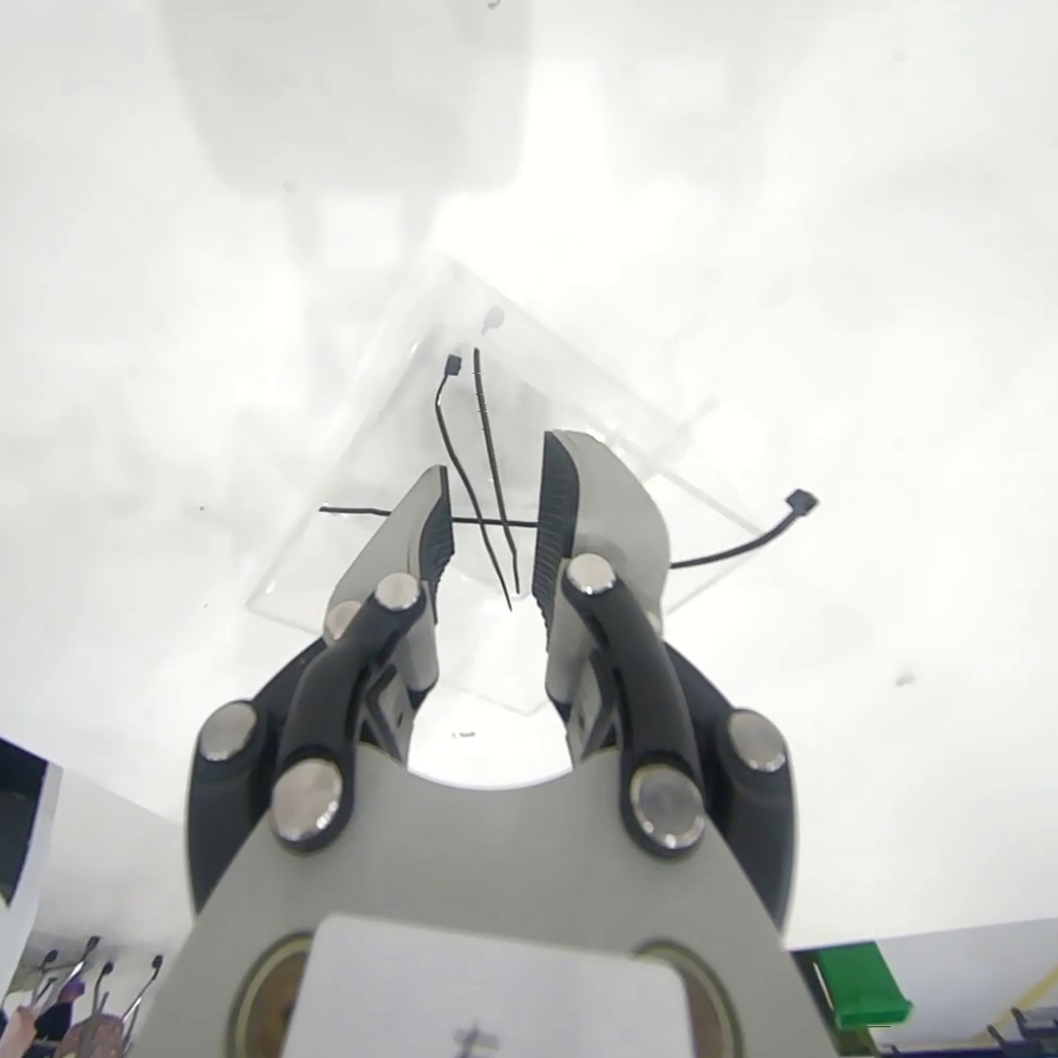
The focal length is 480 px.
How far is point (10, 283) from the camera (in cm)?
11.7
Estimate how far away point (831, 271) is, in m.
0.12
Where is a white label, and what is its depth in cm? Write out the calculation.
Location: (387, 990)
Edges: (301, 988), (683, 988)
Size in pixels = 683 - 301 = 382 px
Physical size ≈ 3.5 cm
Depth = focal length * physical size / size in pixels = 480 * 3.5 / 382 = 4.4 cm
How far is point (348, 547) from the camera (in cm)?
16.7
